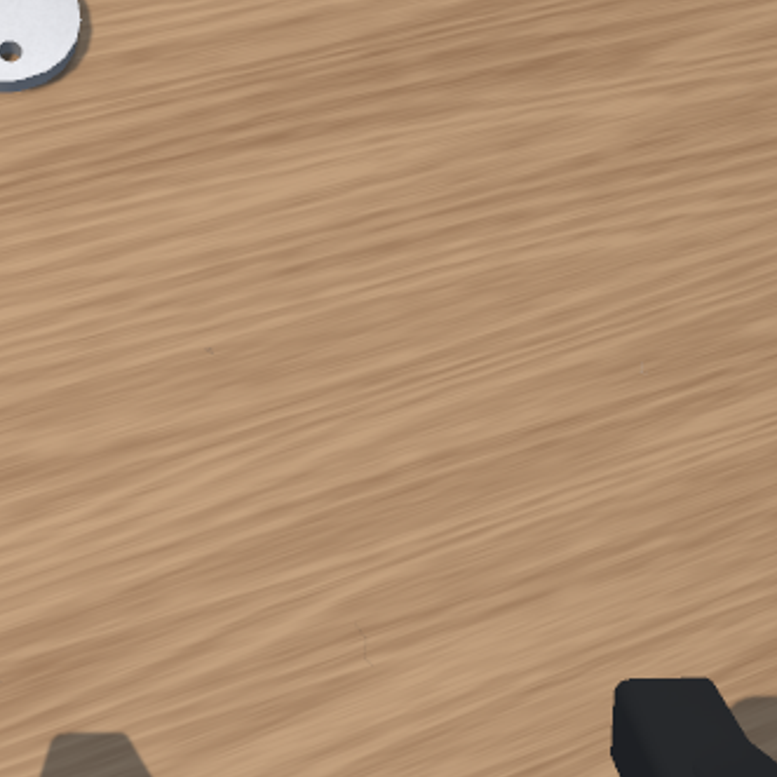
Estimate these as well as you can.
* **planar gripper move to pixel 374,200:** Right by 3 cm, up by 3 cm
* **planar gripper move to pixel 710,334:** Right by 9 cm, up by 1 cm
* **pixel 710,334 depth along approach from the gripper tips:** 12 cm
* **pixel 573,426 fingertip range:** 12 cm
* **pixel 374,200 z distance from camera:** 25 cm
